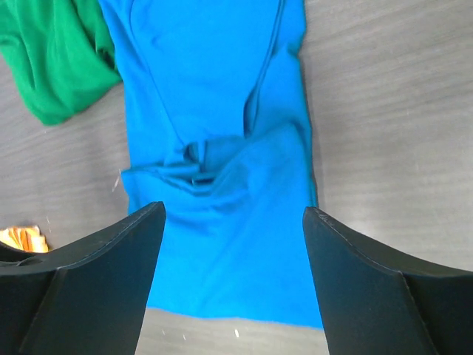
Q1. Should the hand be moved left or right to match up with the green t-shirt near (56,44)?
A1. left

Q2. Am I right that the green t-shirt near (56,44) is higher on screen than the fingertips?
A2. yes

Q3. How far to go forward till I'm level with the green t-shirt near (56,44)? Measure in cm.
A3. approximately 25.7 centimetres

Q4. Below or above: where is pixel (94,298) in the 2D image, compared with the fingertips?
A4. below

